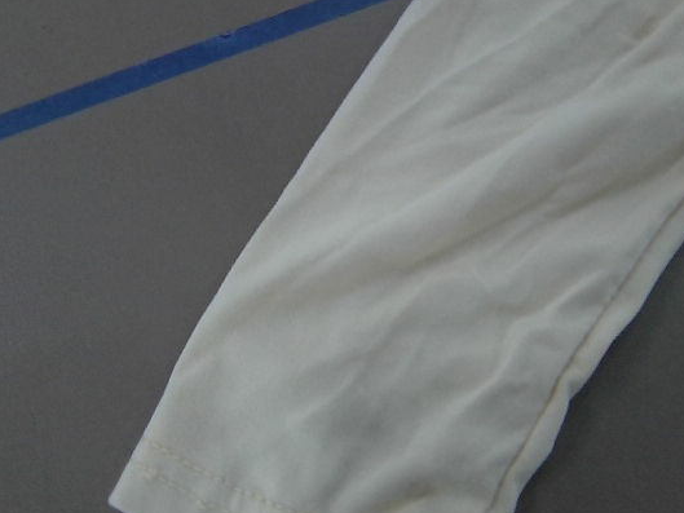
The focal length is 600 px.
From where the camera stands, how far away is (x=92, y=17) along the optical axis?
218 mm

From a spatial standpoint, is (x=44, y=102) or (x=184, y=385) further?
(x=44, y=102)

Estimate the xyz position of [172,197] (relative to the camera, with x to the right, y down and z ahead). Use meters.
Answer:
(-0.055, -0.019, 0.197)

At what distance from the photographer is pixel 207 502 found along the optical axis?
16.8cm

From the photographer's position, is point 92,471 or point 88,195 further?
point 88,195

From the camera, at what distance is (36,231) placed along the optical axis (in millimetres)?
198

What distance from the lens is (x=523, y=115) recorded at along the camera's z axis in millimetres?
190

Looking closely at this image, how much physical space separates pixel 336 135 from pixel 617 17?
10.1 cm

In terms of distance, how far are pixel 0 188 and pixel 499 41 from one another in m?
0.174

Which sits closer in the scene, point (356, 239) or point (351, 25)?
point (356, 239)

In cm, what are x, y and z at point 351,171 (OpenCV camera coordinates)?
(0.3, -2.7, 19.1)

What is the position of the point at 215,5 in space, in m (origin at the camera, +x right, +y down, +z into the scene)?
(-0.045, -0.089, 0.215)

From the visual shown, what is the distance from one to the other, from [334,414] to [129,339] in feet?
0.221

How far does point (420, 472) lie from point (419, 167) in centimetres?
9.1

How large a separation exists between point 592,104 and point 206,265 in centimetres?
13.1

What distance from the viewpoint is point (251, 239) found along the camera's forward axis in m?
0.189

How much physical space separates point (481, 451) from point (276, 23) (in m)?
0.156

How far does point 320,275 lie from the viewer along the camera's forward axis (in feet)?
0.598

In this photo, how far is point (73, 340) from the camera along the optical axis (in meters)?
0.187

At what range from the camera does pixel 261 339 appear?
17.9 centimetres

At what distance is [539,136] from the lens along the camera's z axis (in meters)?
0.186
